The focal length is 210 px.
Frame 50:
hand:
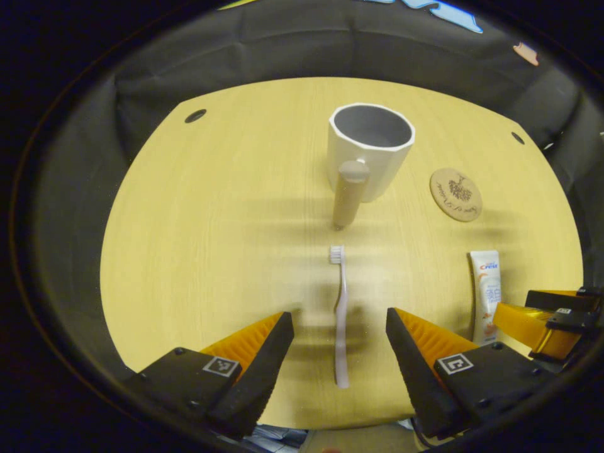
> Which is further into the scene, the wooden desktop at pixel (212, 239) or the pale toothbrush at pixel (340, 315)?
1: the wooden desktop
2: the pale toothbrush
1
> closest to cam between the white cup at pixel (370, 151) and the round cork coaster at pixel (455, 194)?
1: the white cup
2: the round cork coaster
1
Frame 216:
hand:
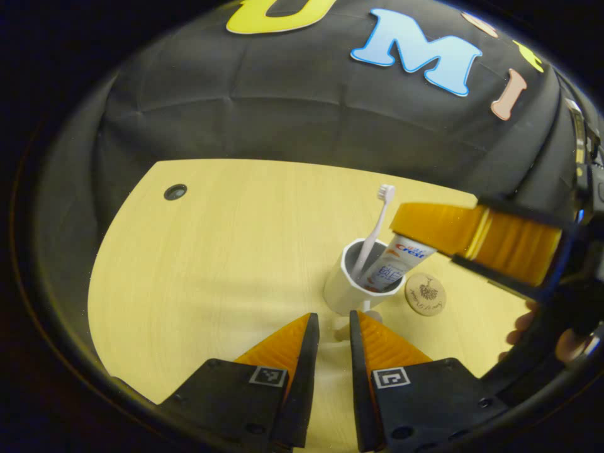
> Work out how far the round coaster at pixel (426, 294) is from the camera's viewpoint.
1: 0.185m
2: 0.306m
2
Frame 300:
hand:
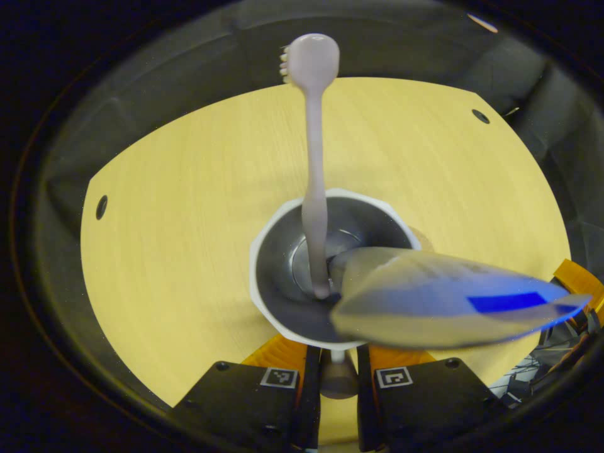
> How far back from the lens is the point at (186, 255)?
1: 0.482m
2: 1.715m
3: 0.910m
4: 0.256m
4
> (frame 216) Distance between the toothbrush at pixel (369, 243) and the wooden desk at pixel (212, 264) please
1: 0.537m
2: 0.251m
2
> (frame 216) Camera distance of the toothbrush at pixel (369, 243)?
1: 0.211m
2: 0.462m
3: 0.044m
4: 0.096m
1
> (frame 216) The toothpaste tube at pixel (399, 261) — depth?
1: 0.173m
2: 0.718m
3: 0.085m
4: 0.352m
1
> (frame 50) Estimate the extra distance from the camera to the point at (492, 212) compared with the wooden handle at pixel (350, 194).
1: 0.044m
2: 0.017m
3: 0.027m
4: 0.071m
4
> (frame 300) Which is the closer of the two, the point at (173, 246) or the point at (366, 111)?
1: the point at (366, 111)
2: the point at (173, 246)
2
